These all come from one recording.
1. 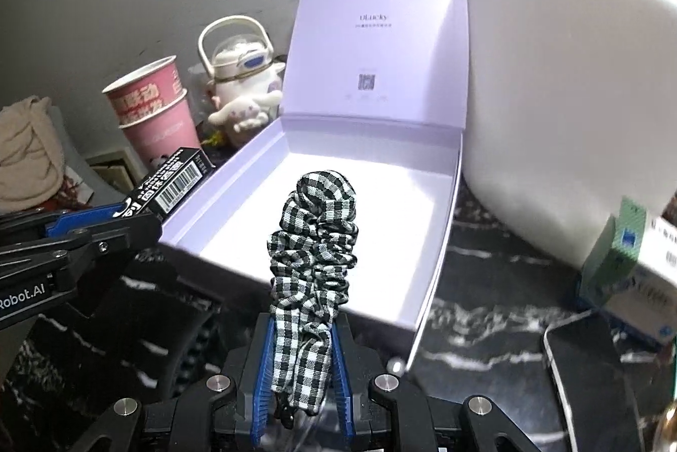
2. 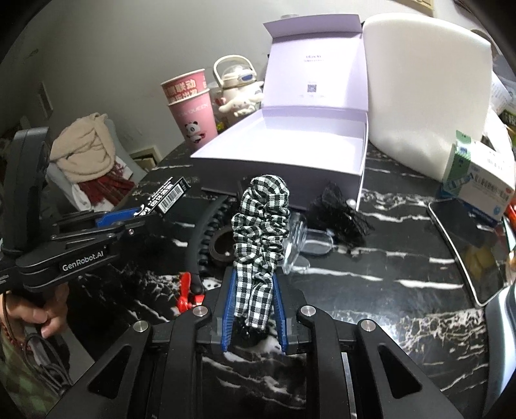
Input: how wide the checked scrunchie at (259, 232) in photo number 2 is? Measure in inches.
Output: 1.1 inches.
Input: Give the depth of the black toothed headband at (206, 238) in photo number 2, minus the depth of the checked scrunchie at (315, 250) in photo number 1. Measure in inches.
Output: 3.3 inches.
